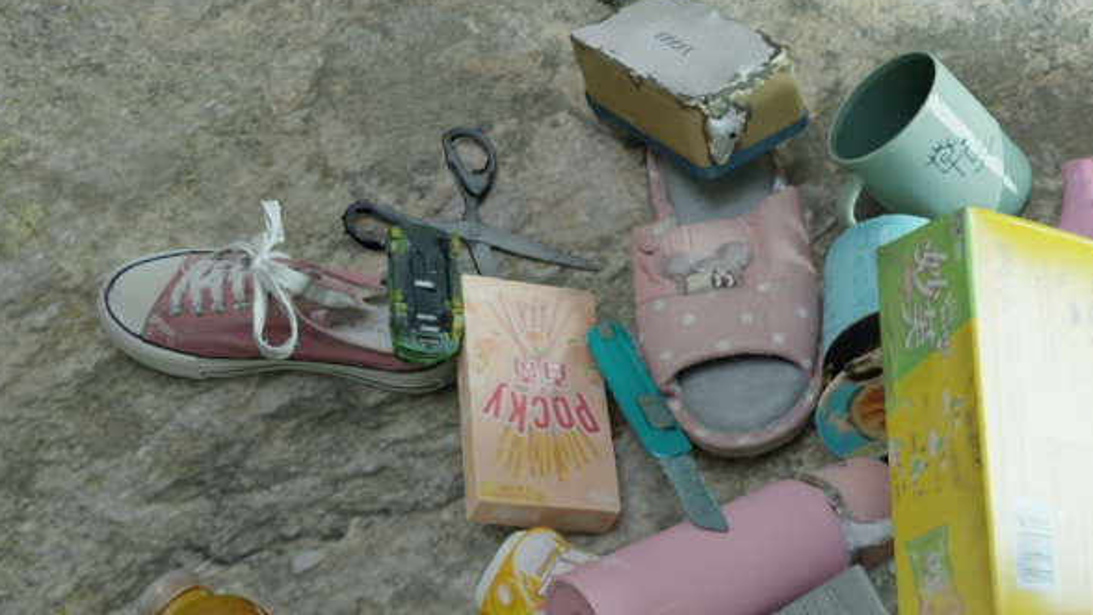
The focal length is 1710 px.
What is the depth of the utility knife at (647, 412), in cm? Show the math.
Edges: (597, 322), (713, 530)
True span across the view ~ 13.0 cm
Span in the image = sqrt((713 - 597)**2 + (530 - 322)**2) = 238 px
Depth = focal length * true span / span in the image = 1710 * 13.0 / 238 = 93.4 cm
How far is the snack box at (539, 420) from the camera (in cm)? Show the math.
Edges: (530, 282), (544, 526)
True span across the view ~ 14.1 cm
Span in the image = sqrt((544 - 530)**2 + (526 - 282)**2) = 244 px
Depth = focal length * true span / span in the image = 1710 * 14.1 / 244 = 98.8 cm
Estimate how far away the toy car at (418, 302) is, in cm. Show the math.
Edges: (421, 223), (426, 366)
True span across the view ~ 8.3 cm
Span in the image = sqrt((426 - 421)**2 + (366 - 223)**2) = 143 px
Depth = focal length * true span / span in the image = 1710 * 8.3 / 143 = 99.3 cm
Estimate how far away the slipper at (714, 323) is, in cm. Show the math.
Edges: (747, 163), (747, 458)
True span across the view ~ 17.9 cm
Span in the image = 458 - 163 = 295 px
Depth = focal length * true span / span in the image = 1710 * 17.9 / 295 = 103.8 cm
